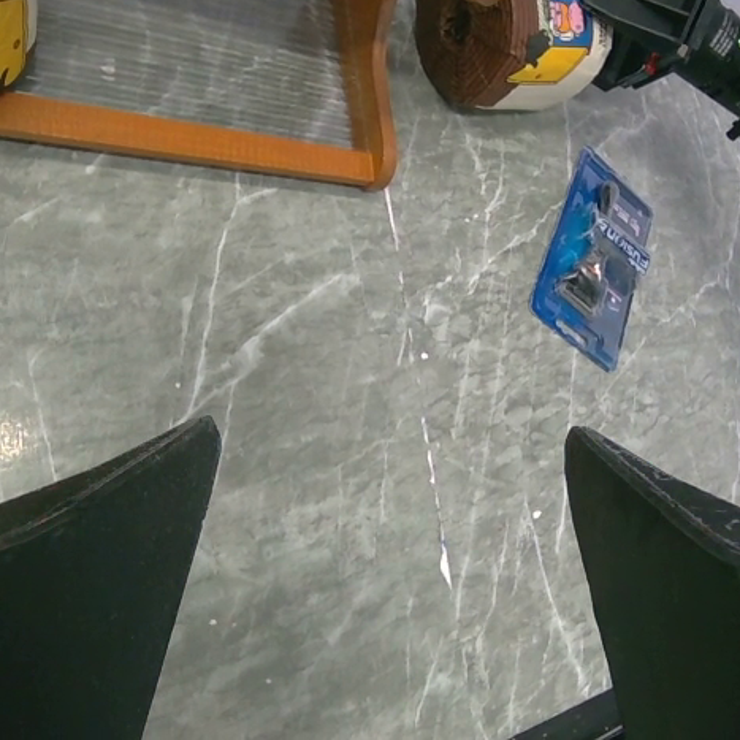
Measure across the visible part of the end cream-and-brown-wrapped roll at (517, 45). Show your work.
Real span ~ 14.9 cm
Opposite edges: (417, 45), (610, 45)
Span in pixels = 610 - 417 = 193 px
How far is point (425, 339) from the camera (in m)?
0.432
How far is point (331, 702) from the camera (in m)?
0.343
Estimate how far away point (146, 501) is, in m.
0.112
